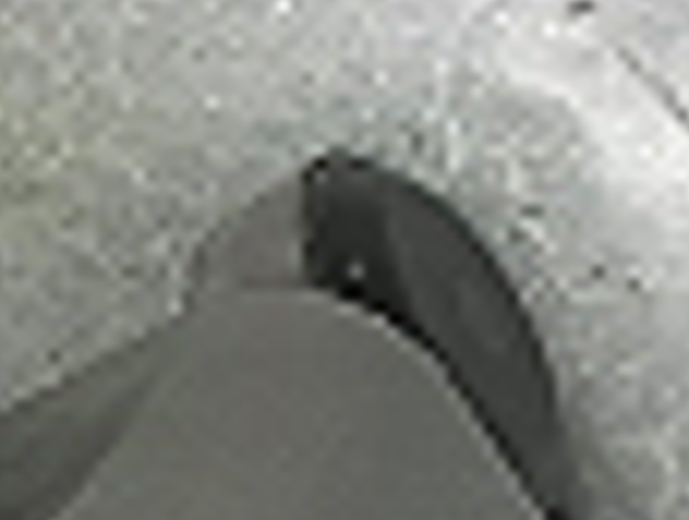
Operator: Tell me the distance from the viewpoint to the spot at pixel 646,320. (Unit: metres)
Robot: Its depth is about 0.404 m.
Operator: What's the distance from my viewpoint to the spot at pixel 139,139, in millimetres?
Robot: It's roughly 447 mm from the lens.
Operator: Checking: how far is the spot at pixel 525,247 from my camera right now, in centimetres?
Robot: Maybe 41.1 cm.
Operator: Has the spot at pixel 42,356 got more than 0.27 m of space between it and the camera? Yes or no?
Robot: yes
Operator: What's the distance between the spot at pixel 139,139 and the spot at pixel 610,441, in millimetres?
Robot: About 221 mm, straight-line.
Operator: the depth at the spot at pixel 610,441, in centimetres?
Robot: The depth is 42.1 cm.
